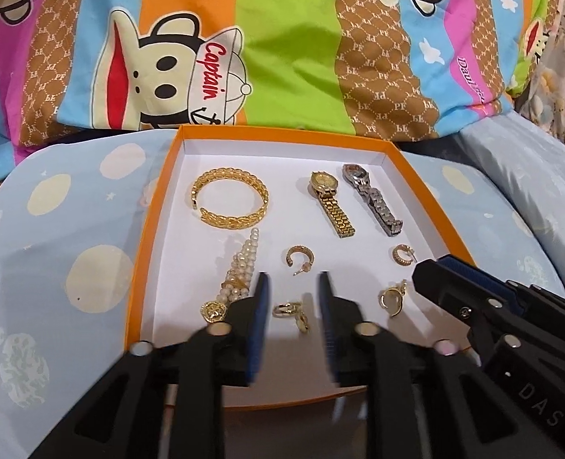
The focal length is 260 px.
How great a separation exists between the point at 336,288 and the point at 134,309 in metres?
0.116

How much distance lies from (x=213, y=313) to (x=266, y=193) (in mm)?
102

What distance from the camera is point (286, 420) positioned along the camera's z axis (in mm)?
104

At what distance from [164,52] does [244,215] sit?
0.779 ft

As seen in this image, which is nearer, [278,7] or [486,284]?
[486,284]

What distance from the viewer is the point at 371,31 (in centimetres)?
29.6

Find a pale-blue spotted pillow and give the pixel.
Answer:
(59, 254)

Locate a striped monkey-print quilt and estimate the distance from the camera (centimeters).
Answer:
(293, 41), 28.6 centimeters

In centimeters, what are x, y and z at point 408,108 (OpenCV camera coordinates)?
(17.9, -17.0, 31.4)

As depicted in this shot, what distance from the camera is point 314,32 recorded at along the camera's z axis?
28.1 centimetres

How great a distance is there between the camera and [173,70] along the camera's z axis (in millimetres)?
252

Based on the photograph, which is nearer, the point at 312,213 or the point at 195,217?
the point at 195,217

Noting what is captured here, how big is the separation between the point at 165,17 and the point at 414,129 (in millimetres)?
382

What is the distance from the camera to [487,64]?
39.5 centimetres

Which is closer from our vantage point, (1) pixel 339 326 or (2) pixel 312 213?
(1) pixel 339 326

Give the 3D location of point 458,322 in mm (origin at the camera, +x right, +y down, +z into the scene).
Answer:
(124, 69, 148)

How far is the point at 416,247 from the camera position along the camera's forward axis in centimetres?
19.0

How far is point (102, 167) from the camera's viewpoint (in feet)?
0.642

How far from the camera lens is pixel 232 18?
253mm
